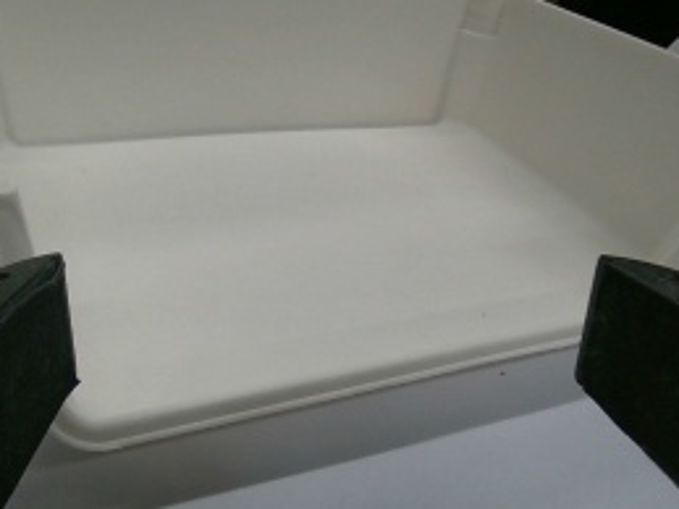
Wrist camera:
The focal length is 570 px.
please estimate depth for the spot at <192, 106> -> The camera is 29.3 centimeters from the spot at <192, 106>.
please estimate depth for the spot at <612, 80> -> The camera is 28.1 centimeters from the spot at <612, 80>.
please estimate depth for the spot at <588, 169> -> The camera is 29.4 centimeters from the spot at <588, 169>.
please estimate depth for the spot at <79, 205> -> The camera is 23.1 centimeters from the spot at <79, 205>.
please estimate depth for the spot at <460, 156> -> The camera is 33.4 centimeters from the spot at <460, 156>.
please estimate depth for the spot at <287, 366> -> The camera is 18.1 centimeters from the spot at <287, 366>.
